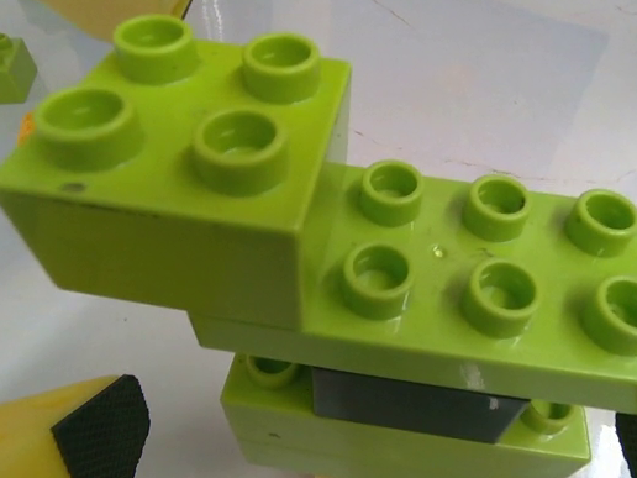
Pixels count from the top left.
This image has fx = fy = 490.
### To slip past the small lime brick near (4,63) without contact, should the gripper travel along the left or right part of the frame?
right

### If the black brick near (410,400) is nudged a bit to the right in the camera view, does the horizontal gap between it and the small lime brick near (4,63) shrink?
no

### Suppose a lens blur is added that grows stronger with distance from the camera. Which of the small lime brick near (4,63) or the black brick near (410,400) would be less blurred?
the black brick

